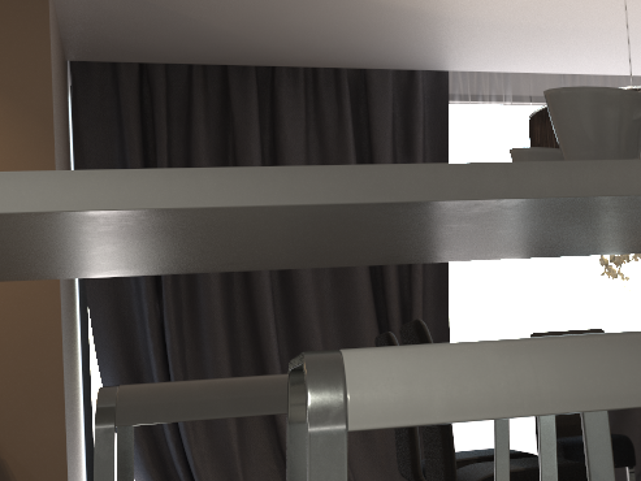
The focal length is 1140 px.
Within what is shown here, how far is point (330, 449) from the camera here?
0.86 meters

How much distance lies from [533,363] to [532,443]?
19.6 ft

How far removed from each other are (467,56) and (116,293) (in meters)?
2.24

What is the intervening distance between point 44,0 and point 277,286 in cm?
218

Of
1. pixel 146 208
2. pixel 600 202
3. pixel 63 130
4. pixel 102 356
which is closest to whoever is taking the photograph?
pixel 146 208

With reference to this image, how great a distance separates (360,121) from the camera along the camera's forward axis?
668 centimetres

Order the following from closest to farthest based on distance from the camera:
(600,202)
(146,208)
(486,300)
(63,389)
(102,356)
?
(146,208)
(600,202)
(63,389)
(102,356)
(486,300)

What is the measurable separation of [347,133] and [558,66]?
1245 mm

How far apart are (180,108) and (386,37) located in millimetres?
1303

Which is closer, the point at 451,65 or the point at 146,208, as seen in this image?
the point at 146,208

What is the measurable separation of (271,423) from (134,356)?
2.60ft

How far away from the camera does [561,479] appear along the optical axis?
134 inches

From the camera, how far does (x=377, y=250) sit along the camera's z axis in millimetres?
1632

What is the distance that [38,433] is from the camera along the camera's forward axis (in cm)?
458

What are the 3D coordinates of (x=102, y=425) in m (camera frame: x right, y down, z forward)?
(-0.33, 0.29, 1.85)

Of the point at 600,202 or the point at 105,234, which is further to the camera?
the point at 105,234

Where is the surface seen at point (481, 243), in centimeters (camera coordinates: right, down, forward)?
(23, 0, 162)

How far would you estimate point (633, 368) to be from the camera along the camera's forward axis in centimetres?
90

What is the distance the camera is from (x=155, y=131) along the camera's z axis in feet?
20.9

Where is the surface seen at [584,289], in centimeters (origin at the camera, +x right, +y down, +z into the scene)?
(160, 30, 689)

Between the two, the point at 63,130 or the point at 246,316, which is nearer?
the point at 63,130

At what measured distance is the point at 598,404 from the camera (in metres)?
0.88

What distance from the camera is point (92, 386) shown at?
6.45 meters
